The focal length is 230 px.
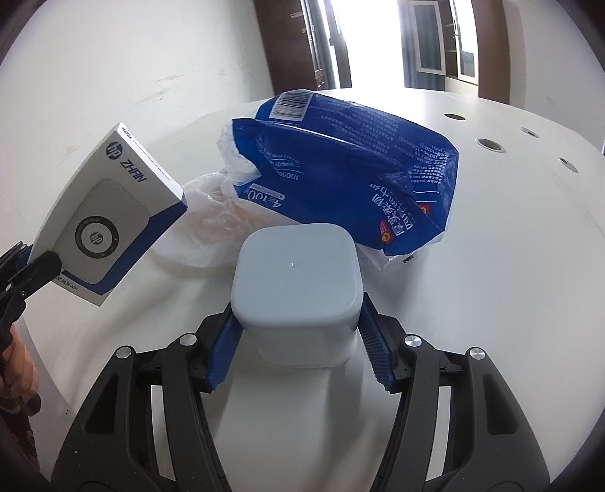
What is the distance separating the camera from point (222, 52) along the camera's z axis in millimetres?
1099

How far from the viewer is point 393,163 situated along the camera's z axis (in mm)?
131

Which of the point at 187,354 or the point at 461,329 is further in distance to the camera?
the point at 461,329

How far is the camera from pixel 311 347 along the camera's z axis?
0.103 m

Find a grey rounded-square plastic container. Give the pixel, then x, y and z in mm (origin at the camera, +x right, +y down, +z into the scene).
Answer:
(297, 275), at (-2, 14, 94)

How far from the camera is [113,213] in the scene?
10.0 cm

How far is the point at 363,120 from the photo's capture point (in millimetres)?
139

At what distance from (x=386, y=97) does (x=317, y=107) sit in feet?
2.245

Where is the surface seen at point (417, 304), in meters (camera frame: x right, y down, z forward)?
(0.082, 0.045, 0.145)

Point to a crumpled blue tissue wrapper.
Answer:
(347, 166)

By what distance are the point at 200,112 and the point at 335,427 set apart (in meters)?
1.367

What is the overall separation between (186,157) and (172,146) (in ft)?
0.793

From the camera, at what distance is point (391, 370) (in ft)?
0.213

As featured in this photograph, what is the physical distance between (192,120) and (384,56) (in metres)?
2.816

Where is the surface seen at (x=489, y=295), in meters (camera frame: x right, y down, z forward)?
(0.145, 0.042, 0.132)

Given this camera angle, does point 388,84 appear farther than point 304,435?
Yes

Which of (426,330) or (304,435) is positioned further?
(426,330)

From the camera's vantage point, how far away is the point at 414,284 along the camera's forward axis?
156mm

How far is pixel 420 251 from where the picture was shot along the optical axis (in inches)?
6.97
